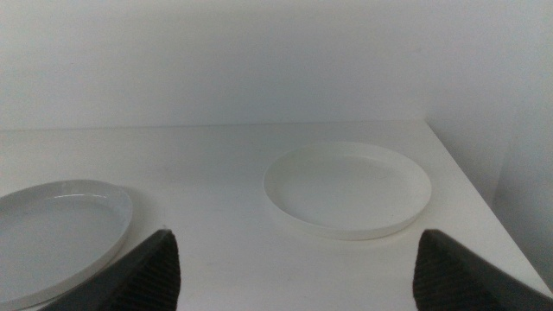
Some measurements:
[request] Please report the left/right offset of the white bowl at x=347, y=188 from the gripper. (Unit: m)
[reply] right by 0.076 meters
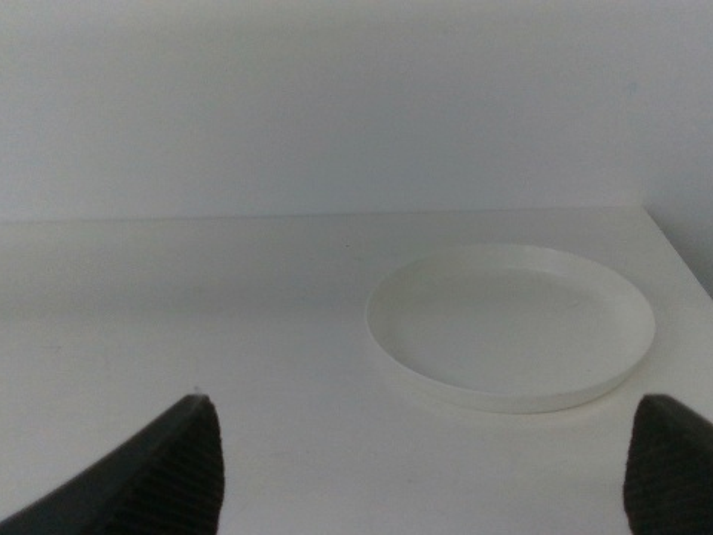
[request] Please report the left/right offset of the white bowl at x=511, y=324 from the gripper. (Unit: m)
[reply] right by 0.076 meters
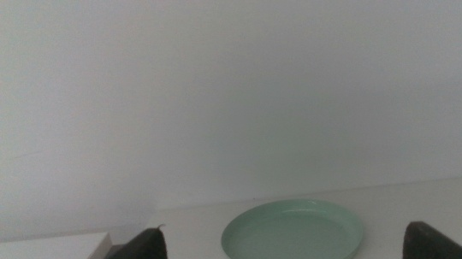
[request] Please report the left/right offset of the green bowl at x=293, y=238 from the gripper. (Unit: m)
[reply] right by 0.025 meters
